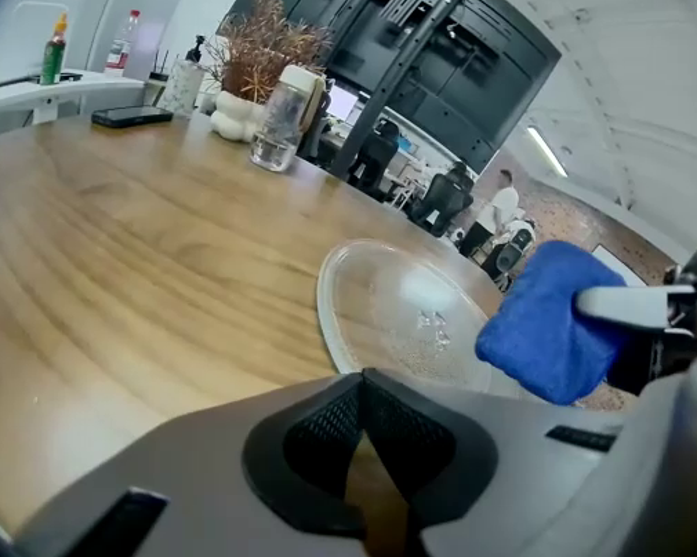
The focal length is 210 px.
nearer the camera? the spot at pixel (x=363, y=406) or the plate
Format: JSON
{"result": "spot at pixel (x=363, y=406)"}
distance camera the spot at pixel (x=392, y=144)
Answer in inches. Format: JSON
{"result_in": 72.8}
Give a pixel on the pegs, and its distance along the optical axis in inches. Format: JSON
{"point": null, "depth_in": null}
Tell me which of the spot at pixel (x=282, y=101) and the spot at pixel (x=400, y=343) sits nearer to the lens. Format: JSON
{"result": "spot at pixel (x=400, y=343)"}
